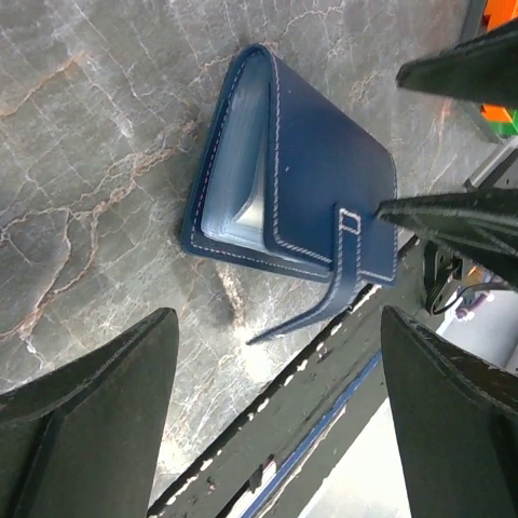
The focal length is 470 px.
Q1. Measured only along the gripper's pointing direction, how far away from the fingertips is the strap?
A1. 4.0cm.

Q2. I'm aiming for the strap: left or right from here?
A2. Right.

Q3. If the end effector travels 7cm straight along where it's pointed, does it stop short of the dark blue wallet?
A3. No.

Q4. How far sideways must you move the gripper to be aligned with the dark blue wallet?
A4. Right: 0.7cm.

